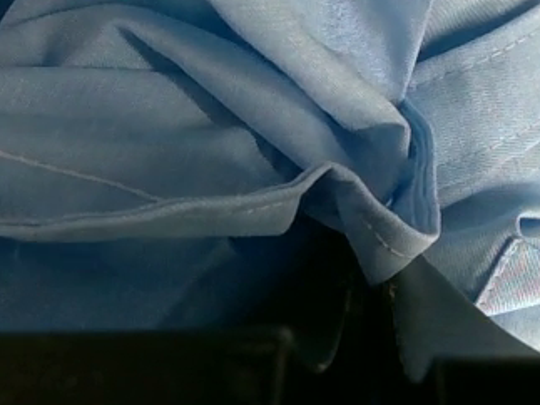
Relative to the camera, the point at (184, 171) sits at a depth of 11.9cm.
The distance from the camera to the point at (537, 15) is 13.5cm.
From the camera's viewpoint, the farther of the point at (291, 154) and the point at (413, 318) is the point at (291, 154).
